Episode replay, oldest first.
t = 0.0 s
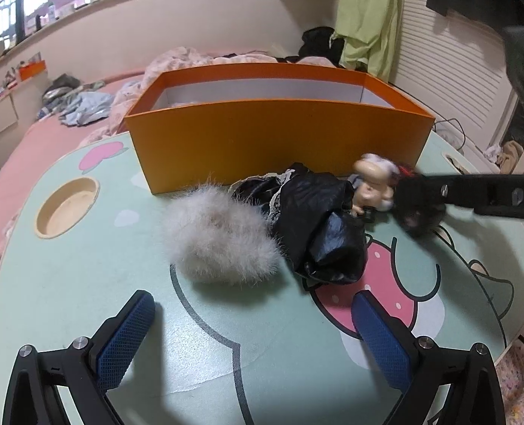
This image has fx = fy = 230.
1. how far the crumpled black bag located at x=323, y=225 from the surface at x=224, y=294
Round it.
2 in
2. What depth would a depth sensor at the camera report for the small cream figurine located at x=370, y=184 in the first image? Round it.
6 in
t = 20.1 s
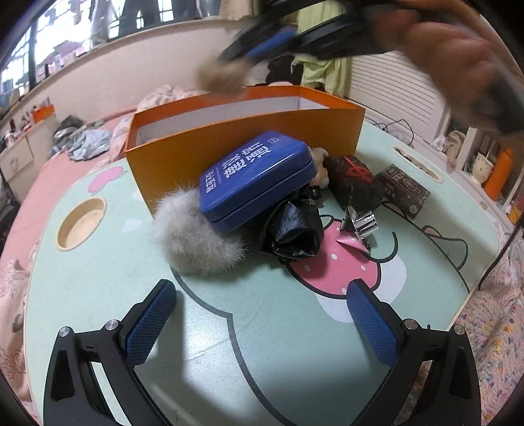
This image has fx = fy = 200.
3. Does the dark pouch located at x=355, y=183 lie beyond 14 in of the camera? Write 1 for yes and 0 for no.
0
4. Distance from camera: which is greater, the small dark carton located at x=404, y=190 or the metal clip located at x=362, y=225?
the small dark carton
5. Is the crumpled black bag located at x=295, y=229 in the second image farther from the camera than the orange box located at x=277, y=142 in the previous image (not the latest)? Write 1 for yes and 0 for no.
0
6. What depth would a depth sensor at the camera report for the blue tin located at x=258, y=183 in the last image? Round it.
4 in
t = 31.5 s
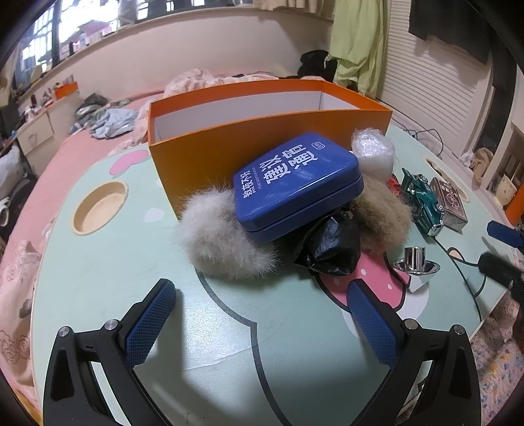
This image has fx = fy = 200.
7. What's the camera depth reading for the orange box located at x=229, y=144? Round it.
5 in
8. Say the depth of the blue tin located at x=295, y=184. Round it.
3 in
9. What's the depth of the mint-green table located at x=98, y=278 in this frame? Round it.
4 in
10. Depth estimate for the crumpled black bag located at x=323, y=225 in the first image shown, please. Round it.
4 in
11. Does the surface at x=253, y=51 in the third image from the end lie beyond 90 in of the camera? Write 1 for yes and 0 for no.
0
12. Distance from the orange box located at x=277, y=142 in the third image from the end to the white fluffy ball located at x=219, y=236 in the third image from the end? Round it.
3 in
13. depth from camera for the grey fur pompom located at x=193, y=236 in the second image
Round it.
4 in
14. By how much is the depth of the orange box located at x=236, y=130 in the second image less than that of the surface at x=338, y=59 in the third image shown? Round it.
24 in
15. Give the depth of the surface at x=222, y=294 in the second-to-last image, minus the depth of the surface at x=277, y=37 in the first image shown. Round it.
-39 in
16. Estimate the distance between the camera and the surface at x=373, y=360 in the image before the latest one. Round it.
3 in
